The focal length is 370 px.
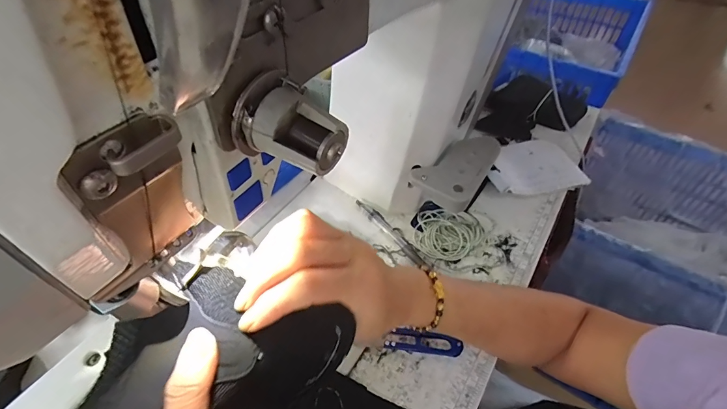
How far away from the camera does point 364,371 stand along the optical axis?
367 millimetres

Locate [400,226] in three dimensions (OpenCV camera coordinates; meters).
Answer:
(0.047, 0.029, 0.476)

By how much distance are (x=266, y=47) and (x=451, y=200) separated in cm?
30.8

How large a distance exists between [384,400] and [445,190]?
21.4 cm

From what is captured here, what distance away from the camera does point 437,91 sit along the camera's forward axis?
13.71 inches

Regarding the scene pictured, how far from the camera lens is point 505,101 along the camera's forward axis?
2.075ft

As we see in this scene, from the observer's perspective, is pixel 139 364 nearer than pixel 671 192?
Yes

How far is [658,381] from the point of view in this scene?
25.9 centimetres

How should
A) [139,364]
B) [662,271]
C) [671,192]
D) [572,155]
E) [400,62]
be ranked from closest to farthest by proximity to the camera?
1. [139,364]
2. [400,62]
3. [572,155]
4. [662,271]
5. [671,192]

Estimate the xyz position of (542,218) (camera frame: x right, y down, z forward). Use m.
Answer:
(0.234, 0.018, 0.488)

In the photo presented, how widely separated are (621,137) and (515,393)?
0.69 metres

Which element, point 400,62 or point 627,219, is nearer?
point 400,62

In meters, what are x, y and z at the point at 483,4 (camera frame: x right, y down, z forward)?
(0.089, -0.149, 0.277)

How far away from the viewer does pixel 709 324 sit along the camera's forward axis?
0.61 m

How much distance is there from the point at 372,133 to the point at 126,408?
1.004 feet

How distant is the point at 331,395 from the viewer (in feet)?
1.11

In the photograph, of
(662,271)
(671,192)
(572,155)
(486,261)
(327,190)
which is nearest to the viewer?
(486,261)

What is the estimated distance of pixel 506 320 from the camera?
31.3 cm

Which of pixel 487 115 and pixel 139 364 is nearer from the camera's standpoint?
pixel 139 364

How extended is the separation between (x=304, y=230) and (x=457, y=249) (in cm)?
28.8

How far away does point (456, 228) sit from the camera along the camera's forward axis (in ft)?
1.53

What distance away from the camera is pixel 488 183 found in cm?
51.6

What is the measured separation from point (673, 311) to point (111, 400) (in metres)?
0.81
